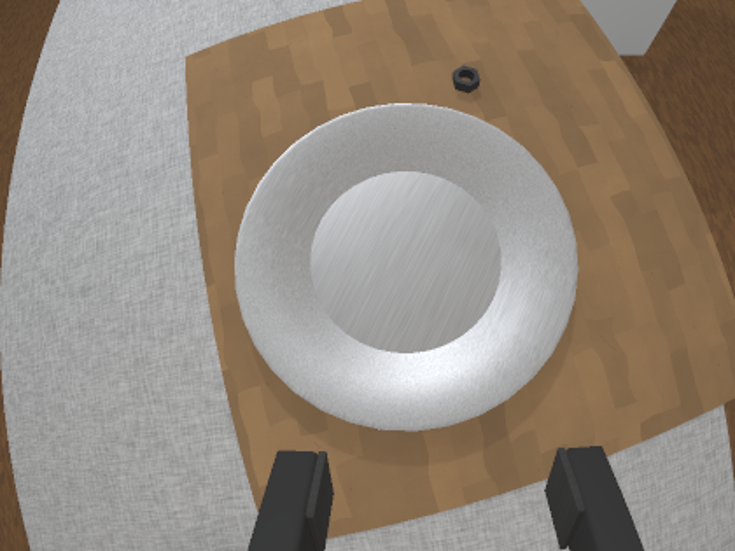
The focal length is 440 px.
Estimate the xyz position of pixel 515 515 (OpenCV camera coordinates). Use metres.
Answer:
(0.094, 0.152, 0.243)

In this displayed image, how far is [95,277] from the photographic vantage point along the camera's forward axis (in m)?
0.320

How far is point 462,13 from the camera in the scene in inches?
13.81

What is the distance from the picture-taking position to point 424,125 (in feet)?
0.987

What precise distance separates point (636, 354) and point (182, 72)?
445 mm

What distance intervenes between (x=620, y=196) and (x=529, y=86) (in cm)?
11.4

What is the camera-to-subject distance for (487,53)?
33.5cm

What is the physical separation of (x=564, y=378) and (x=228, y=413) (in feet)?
0.737

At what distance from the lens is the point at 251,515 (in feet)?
0.851

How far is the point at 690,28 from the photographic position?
1.345m

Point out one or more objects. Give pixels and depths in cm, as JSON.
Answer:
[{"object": "nut", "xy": [466, 74], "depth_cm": 32.5}, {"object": "plate", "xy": [406, 266], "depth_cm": 28.7}]

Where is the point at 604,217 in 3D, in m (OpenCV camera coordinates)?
(0.169, -0.045, 0.287)

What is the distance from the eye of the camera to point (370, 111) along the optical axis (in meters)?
0.303

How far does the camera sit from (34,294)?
325 mm

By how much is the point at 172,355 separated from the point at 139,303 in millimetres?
52

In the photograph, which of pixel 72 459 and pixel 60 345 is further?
pixel 60 345
